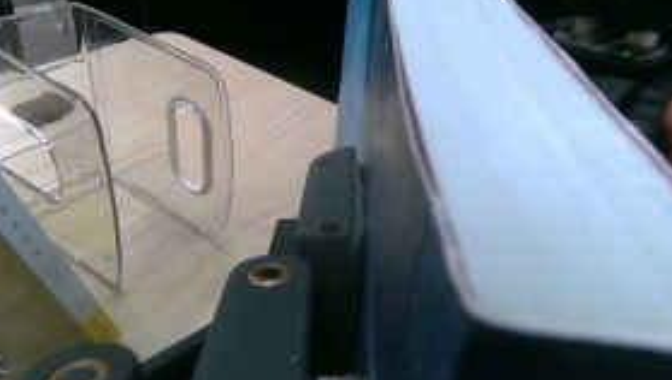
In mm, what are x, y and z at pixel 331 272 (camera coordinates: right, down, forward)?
(-1, 14, 87)

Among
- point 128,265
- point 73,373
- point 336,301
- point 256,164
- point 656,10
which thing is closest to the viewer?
point 73,373

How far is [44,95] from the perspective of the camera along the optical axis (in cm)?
31.1

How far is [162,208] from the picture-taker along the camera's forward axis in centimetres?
43.6

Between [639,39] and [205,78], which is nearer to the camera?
[639,39]

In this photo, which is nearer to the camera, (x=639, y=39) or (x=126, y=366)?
(x=126, y=366)

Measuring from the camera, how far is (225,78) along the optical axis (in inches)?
25.12

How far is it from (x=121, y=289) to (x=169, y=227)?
0.069m

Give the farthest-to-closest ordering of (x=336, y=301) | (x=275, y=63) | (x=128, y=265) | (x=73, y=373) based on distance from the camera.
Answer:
(x=275, y=63) > (x=128, y=265) > (x=336, y=301) > (x=73, y=373)

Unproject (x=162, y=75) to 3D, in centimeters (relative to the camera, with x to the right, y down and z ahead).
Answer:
(-11.7, -7.7, 35.2)

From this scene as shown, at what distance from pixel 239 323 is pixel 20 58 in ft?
1.172

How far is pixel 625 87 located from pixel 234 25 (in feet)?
4.039

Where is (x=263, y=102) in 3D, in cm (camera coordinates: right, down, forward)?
(-8.4, -10.3, 60.9)

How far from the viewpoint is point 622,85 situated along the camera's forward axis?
0.611 feet

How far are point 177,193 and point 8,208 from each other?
0.180 metres

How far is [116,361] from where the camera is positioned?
0.219ft

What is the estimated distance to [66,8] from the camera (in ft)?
1.181

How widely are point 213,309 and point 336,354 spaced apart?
0.294 m

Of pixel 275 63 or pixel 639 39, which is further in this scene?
pixel 275 63

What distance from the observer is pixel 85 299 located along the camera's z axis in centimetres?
30.6

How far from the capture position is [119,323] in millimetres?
342

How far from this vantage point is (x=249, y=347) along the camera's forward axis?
66 mm
